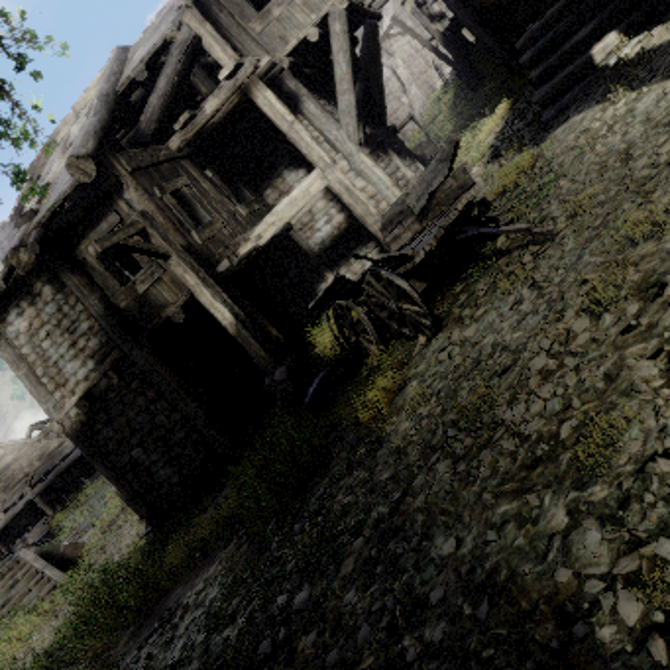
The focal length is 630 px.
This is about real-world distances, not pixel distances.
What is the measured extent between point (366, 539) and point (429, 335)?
3.16 metres

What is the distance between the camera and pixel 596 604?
3.18m

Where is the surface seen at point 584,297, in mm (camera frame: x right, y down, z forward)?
(1987, -318, 5098)

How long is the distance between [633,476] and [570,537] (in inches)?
18.8

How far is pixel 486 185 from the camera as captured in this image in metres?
12.0

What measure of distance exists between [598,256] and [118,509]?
23.4 m

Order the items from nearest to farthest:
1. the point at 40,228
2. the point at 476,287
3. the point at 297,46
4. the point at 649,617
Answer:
the point at 649,617
the point at 476,287
the point at 40,228
the point at 297,46

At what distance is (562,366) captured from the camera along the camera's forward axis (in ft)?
16.2

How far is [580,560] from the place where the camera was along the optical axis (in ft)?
11.3

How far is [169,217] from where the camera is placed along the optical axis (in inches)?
475

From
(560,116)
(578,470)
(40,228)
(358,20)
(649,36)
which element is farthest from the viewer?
(358,20)

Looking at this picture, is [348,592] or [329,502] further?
[329,502]

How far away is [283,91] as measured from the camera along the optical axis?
1480 cm

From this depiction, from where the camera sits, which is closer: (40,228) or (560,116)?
(560,116)

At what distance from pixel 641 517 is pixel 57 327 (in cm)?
1228

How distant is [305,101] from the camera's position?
14774 mm

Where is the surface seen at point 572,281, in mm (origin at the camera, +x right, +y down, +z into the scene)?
(2168, -507, 5820)

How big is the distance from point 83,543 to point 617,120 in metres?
22.7

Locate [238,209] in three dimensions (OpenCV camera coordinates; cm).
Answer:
(-229, -298, 1447)

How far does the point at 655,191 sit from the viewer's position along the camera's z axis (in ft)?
18.7

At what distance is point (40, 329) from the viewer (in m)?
13.2

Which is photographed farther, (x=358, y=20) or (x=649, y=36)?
(x=358, y=20)

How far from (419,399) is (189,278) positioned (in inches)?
216
